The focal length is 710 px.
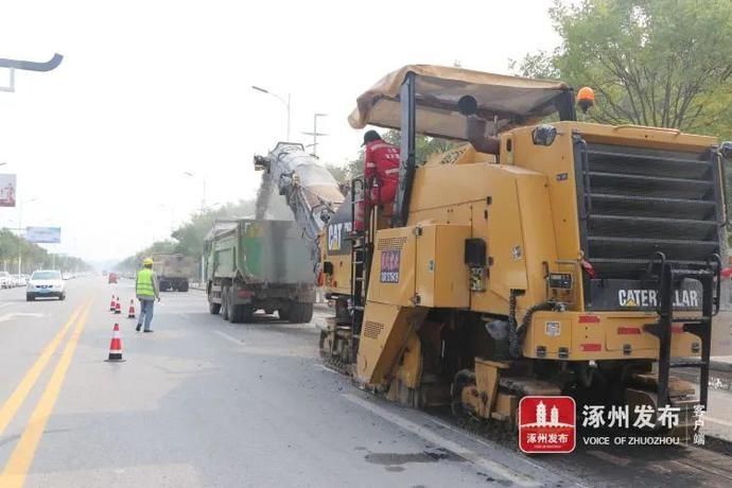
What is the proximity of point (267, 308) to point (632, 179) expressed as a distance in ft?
46.7

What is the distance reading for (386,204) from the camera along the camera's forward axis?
330 inches

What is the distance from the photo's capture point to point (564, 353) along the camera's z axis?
215 inches

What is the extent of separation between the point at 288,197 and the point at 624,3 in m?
7.69

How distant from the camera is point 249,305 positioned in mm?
19000

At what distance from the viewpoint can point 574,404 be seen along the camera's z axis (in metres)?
6.01

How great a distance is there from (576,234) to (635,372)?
67.8 inches

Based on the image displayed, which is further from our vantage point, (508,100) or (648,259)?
(508,100)

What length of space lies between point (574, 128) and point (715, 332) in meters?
2.10

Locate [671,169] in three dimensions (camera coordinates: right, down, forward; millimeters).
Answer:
(2635, -646, 6109)

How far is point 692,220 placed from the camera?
20.1ft

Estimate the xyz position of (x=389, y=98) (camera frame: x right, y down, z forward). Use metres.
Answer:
(0.27, -1.67, 8.10)

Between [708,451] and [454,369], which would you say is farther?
[454,369]

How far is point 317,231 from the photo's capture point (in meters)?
13.5

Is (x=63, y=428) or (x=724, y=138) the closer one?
(x=63, y=428)

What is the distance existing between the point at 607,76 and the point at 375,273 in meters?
8.49

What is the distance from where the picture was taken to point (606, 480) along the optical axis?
5344 millimetres

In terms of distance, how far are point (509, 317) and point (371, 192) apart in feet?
10.2

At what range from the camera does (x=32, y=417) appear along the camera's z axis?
23.7ft

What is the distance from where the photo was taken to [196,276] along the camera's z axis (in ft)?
233

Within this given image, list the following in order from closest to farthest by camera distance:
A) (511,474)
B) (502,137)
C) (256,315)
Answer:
(511,474) → (502,137) → (256,315)

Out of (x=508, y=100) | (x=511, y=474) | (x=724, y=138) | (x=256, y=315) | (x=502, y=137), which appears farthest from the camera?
(x=256, y=315)

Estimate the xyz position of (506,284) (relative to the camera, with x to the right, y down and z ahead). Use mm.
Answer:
(1187, 345, 5973)
